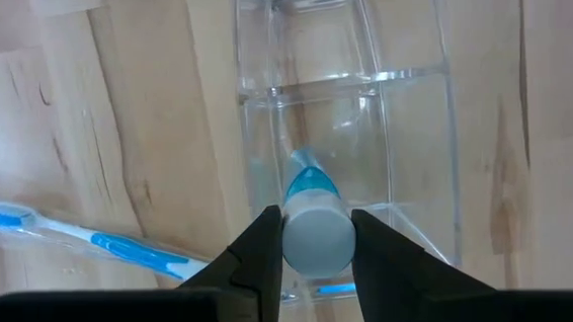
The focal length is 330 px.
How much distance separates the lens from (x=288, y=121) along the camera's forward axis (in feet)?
0.597

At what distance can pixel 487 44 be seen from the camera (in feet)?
0.562

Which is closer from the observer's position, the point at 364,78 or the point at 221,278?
the point at 221,278

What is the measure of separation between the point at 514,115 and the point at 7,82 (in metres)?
0.284

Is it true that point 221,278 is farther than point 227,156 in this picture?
No

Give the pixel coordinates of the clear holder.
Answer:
[348,132]

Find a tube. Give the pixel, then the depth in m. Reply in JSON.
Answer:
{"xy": [315, 223], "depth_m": 0.092}

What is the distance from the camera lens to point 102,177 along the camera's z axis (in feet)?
0.629

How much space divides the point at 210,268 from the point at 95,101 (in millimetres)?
160

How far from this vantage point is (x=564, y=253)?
0.614 feet

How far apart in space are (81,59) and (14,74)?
4.1cm

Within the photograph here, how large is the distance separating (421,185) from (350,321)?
94 millimetres

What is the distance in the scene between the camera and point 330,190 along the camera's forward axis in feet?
0.363

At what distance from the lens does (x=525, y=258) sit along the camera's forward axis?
0.189 meters

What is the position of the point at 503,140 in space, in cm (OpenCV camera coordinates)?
(11.9, -1.1, 17.9)

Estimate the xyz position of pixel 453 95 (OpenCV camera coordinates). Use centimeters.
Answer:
(9.0, -3.5, 17.6)

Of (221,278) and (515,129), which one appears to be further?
(515,129)

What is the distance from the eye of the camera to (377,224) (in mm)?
92

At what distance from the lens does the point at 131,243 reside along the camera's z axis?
0.194m
